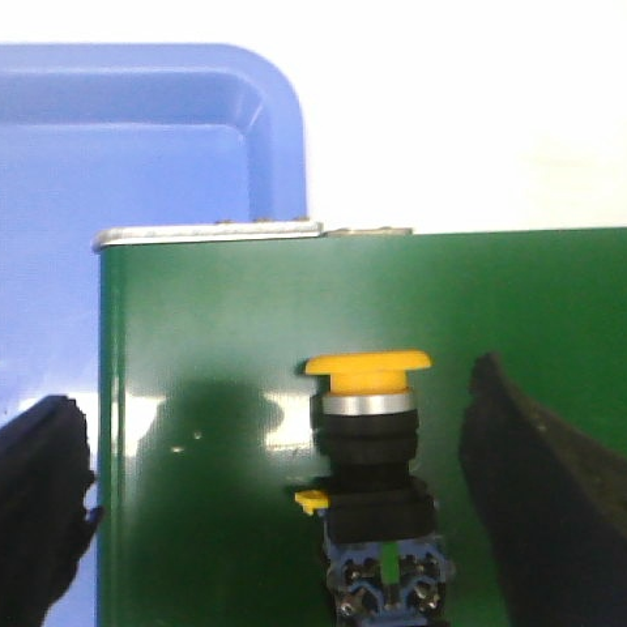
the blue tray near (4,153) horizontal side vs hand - Left
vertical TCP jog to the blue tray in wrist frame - Up by 0.028 meters
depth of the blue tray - 0.282 meters
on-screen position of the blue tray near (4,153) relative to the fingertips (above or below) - Above
